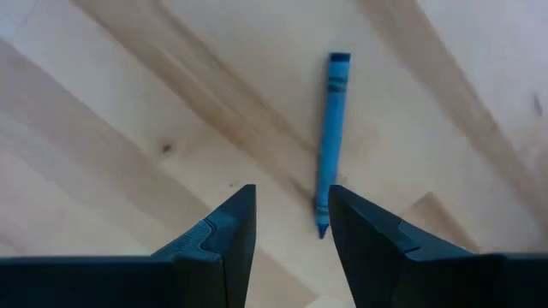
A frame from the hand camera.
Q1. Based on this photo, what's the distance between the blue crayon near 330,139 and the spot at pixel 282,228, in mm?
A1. 54 mm

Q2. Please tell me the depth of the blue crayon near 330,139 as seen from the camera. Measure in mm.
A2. 130 mm

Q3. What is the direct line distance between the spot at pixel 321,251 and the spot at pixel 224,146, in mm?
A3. 79 mm

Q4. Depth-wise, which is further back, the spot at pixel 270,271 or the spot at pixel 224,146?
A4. the spot at pixel 270,271

